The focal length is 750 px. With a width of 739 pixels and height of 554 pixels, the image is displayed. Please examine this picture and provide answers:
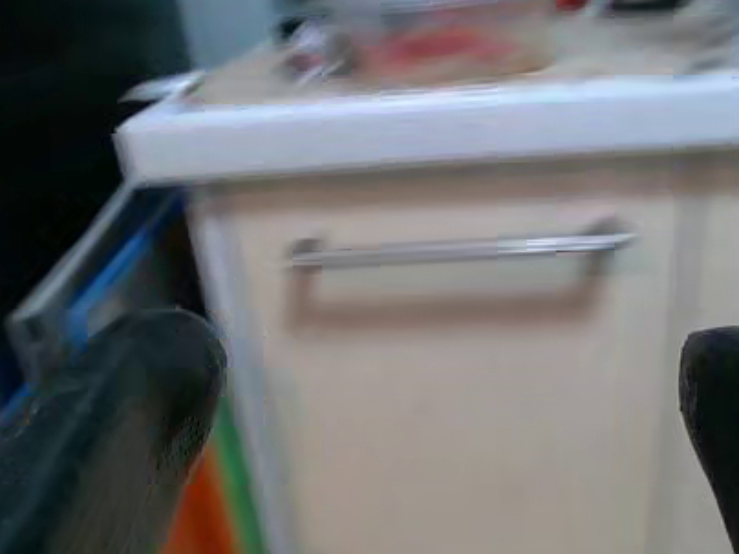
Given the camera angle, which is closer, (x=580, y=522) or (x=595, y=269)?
(x=595, y=269)

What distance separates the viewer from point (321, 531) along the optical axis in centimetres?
62.9

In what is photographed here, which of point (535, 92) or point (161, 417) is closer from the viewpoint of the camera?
point (161, 417)

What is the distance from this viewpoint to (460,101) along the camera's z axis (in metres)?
0.437

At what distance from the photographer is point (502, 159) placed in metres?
0.458

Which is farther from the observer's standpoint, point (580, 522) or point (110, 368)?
point (580, 522)

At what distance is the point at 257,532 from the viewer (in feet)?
2.021

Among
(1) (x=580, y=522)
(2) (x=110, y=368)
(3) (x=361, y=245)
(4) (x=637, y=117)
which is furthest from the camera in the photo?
(1) (x=580, y=522)

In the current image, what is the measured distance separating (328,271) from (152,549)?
42.5cm

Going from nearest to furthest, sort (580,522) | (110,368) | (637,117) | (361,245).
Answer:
(110,368)
(637,117)
(361,245)
(580,522)

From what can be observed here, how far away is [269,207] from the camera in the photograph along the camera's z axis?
490 millimetres

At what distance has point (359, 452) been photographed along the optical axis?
0.582 m

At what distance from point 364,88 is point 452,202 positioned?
9.1cm

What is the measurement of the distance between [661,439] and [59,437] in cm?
54.9

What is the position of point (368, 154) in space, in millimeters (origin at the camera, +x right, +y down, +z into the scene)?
(0, -74, 455)

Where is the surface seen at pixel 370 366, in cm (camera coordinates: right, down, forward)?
(0.1, 6.5, 54.2)

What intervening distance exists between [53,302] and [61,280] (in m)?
0.022

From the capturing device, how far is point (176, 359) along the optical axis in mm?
89

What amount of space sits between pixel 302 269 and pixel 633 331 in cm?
22.9

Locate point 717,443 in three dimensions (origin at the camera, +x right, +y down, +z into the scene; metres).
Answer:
(0.043, 0.020, 0.091)

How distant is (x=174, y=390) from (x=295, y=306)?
43.6 centimetres

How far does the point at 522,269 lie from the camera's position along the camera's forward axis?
0.491 metres

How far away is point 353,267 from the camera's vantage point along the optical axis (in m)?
0.503
